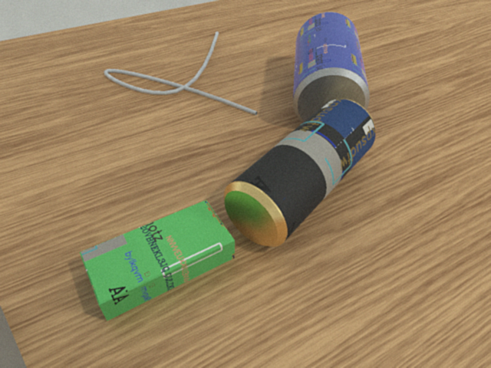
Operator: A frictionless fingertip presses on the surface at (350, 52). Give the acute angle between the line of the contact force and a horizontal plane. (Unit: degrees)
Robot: 65
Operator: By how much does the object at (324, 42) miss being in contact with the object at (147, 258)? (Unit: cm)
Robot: 13.0
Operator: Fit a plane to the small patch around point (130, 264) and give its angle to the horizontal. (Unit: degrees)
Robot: 0
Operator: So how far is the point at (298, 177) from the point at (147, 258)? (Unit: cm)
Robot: 10.8
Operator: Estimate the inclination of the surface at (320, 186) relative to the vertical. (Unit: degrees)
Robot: 24
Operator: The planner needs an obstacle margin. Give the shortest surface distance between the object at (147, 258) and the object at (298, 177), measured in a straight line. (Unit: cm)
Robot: 0.8
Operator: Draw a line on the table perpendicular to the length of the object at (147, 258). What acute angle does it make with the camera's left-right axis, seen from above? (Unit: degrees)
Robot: 57
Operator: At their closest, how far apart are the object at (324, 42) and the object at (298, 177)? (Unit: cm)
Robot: 0.7
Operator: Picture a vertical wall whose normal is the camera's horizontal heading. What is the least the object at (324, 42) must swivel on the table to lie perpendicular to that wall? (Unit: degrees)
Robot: 5
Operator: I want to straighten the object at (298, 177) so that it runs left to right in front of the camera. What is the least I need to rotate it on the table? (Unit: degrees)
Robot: 51
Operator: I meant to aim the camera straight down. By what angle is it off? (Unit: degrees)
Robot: 44
